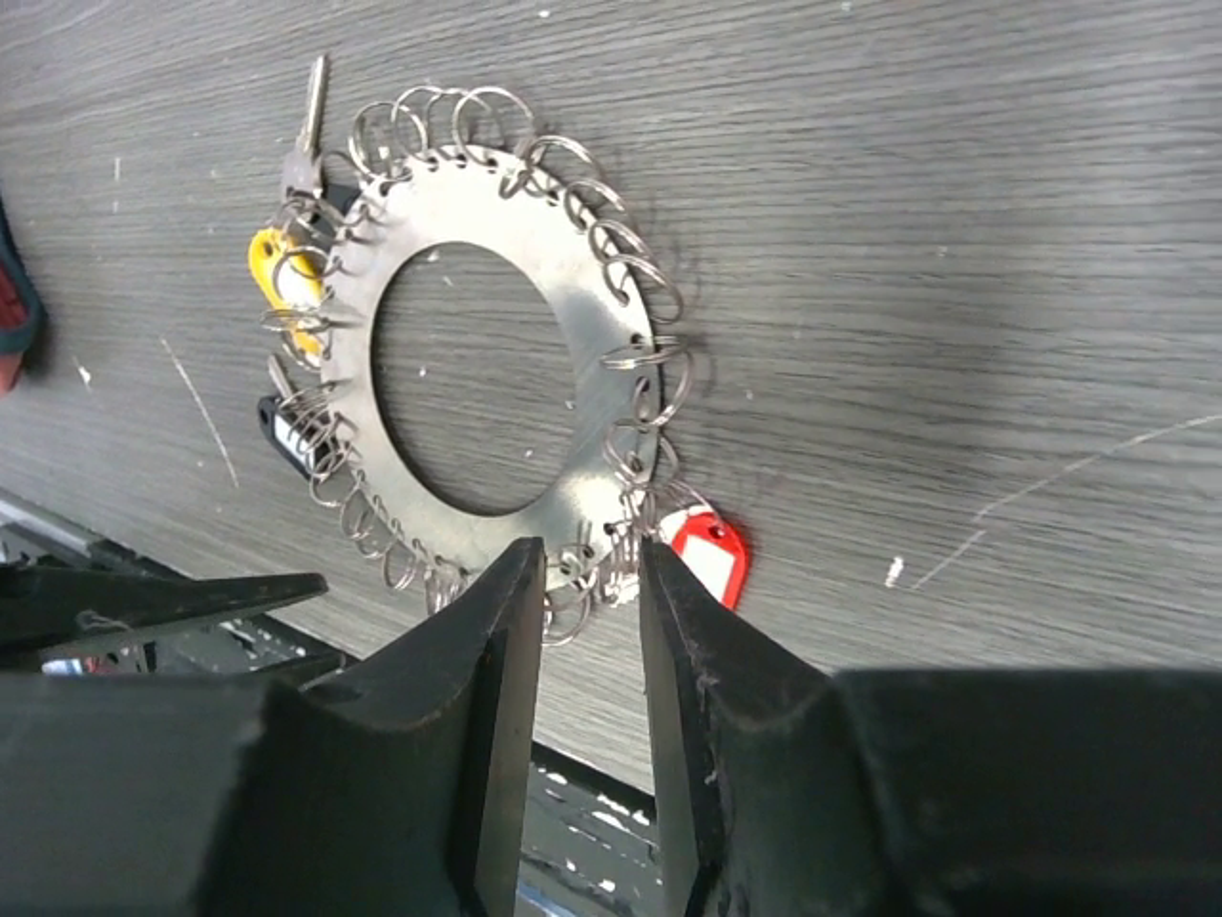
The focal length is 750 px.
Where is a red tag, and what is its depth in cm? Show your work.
Pixel: (707, 543)
Edge pixels: (686, 518), (742, 586)
Span in the image = sqrt((742 - 686)^2 + (586 - 518)^2) = 88 px
True span: about 2.3 cm
Distance from the camera = focal length * true span / span in the image = 750 * 2.3 / 88 = 19.6 cm
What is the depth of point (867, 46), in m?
0.151
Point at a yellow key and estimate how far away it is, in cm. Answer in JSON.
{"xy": [298, 291], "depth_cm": 26.7}
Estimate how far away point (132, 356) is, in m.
0.365
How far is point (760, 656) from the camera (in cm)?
8.7
